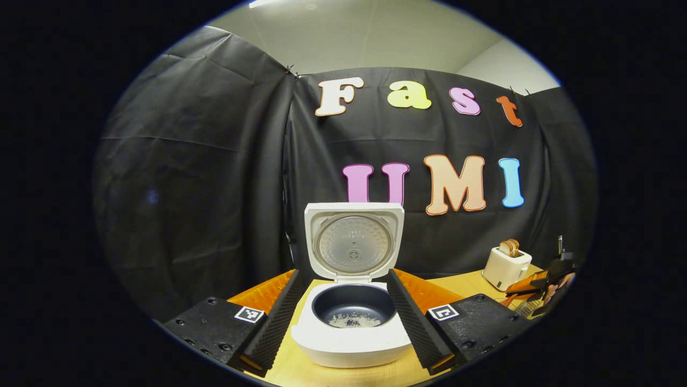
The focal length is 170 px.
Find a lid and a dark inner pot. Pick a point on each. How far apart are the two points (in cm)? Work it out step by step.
Lid: at (354, 230), depth ≈ 39.1 cm
Dark inner pot: at (354, 305), depth ≈ 39.4 cm
Offset in the image plane ≈ 26.1 cm
Depth offset = 39.4 − 39.1 = 0.3 cm
Straight-line distance = √(offset in the image plane² + depth offset²) = √(26.1² + 0.3²) = 26.1 cm
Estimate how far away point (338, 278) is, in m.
0.423
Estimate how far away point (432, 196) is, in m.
0.676
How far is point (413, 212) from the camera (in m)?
0.708
